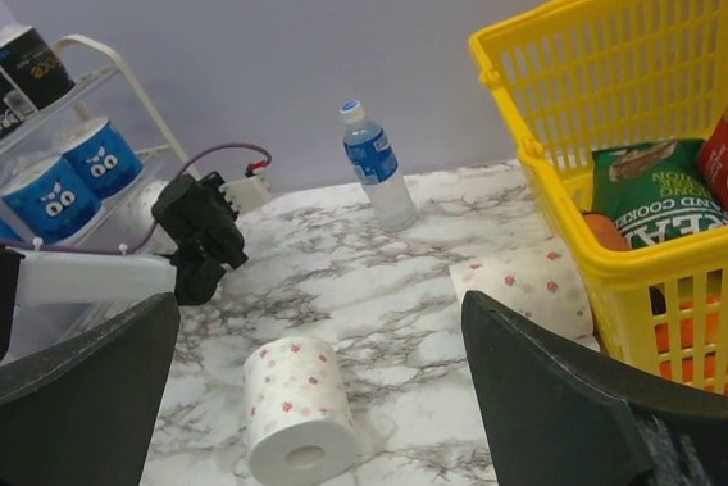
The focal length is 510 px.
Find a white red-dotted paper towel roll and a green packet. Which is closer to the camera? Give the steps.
White red-dotted paper towel roll: pixel (300, 422), depth ≈ 46.1 cm
Green packet: pixel (650, 191), depth ≈ 52.9 cm
Comparison: 46.1 < 52.9
Answer: white red-dotted paper towel roll
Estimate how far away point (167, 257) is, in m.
0.645
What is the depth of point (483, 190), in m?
0.781
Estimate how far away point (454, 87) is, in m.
0.770
